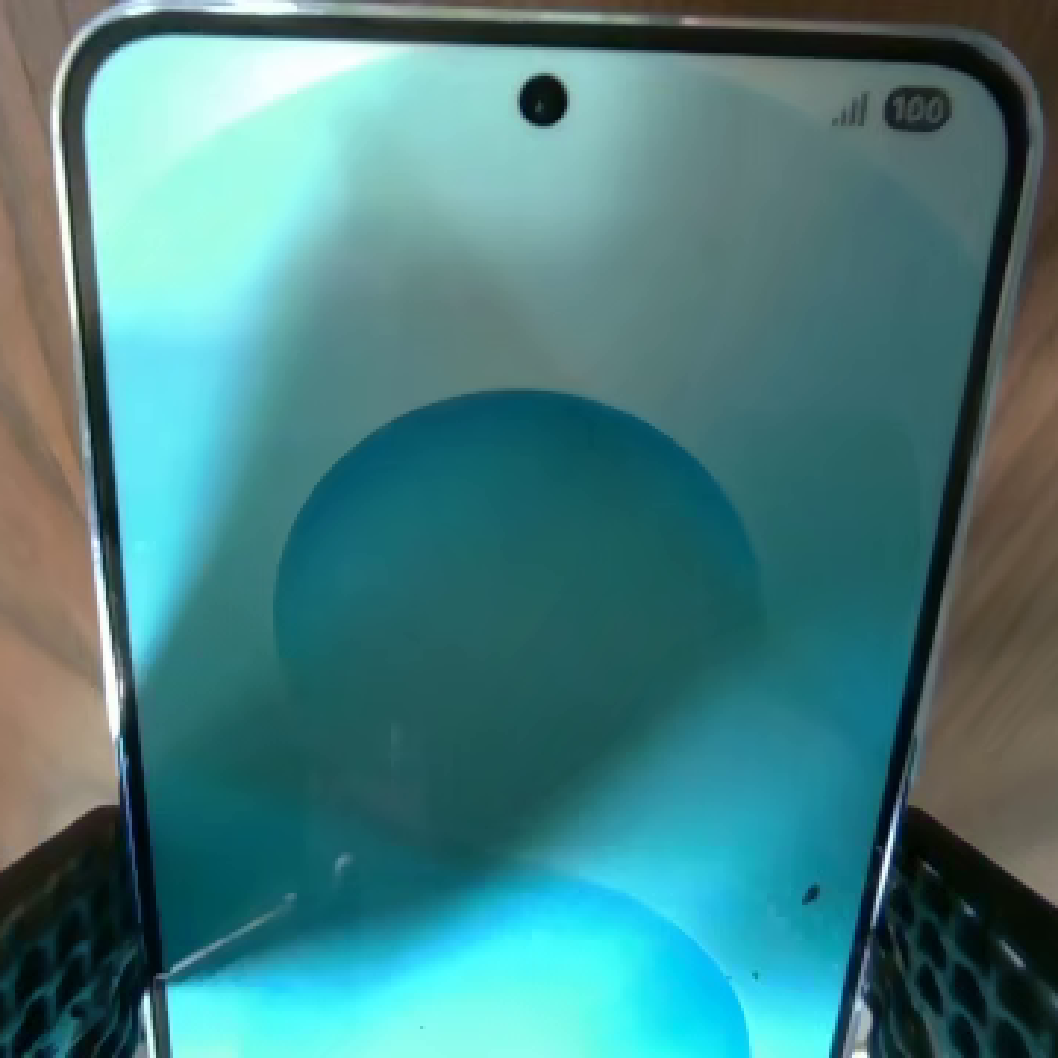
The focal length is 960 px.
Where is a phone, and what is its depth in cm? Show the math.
Position in the image: (548, 280)
Endpoints: (95, 530), (959, 530)
Size in the image = 959 - 95 = 864 px
True size ≈ 7.0 cm
Distance from the camera = focal length × true size / size in the image = 960 × 7.0 / 864 = 7.8 cm
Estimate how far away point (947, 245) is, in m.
0.069
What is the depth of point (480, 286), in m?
0.071
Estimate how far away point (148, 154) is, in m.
0.069
